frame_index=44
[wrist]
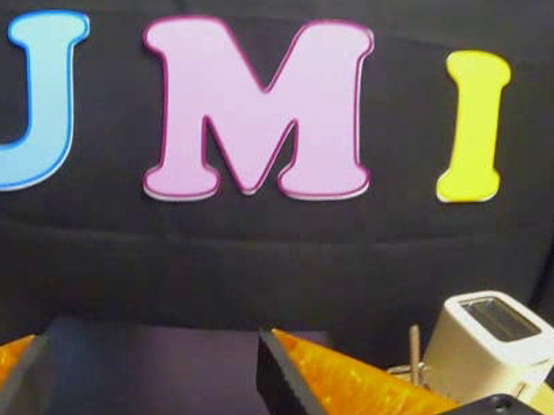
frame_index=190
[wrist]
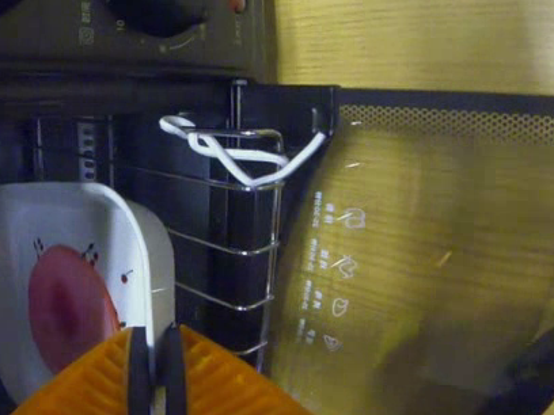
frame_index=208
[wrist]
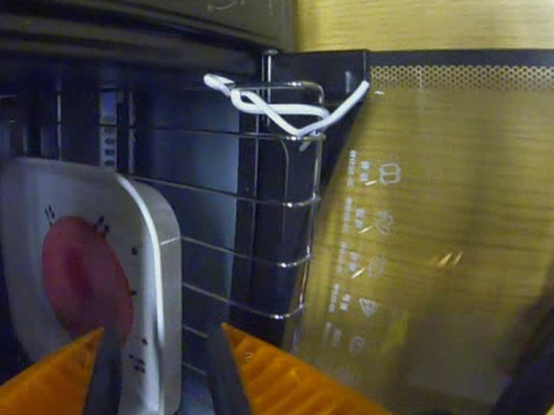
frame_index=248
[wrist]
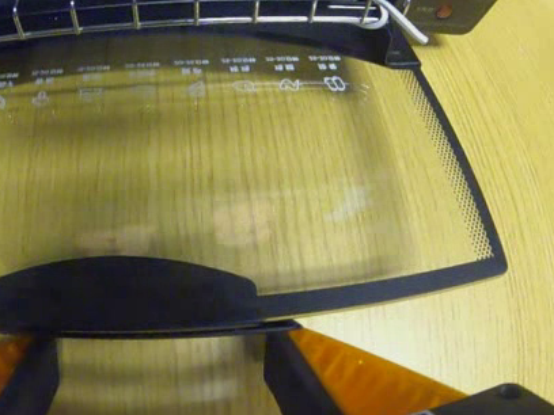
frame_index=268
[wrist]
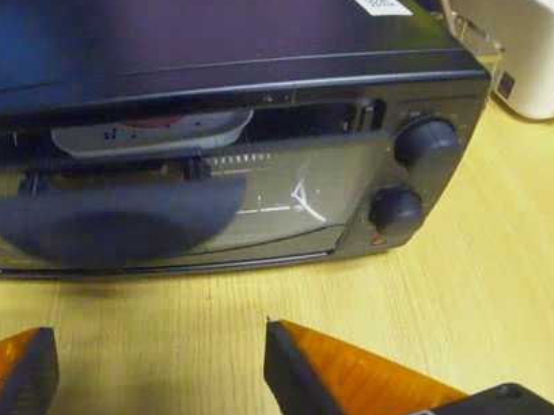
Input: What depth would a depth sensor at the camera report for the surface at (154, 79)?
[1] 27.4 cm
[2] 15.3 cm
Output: 2
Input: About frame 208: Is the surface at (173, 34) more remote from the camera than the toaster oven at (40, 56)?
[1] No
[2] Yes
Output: 2
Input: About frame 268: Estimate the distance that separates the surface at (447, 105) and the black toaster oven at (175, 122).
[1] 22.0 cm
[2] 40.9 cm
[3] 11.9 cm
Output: 3
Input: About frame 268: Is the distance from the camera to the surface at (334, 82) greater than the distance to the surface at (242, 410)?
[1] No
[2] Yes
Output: 1
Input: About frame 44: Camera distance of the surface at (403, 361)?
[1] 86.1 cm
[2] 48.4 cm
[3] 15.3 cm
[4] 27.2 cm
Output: 1
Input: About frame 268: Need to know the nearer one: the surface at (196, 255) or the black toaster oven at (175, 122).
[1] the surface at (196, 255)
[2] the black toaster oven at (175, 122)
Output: 2
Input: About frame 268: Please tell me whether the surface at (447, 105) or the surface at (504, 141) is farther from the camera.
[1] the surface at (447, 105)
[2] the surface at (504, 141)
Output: 2
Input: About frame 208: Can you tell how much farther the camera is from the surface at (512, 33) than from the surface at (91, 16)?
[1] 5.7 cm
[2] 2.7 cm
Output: 1
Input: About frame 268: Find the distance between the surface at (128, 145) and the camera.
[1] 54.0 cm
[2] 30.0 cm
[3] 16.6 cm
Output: 3
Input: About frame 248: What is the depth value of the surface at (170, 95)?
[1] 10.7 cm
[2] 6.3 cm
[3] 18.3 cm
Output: 3
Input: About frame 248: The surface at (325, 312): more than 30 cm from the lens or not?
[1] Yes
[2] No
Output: 2
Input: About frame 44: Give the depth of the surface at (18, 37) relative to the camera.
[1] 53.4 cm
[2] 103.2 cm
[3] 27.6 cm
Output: 1
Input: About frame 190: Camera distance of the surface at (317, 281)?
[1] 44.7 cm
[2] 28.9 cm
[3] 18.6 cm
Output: 3
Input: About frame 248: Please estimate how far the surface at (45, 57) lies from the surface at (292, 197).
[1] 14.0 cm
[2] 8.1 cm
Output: 1
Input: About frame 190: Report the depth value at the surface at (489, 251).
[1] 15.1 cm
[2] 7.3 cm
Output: 1
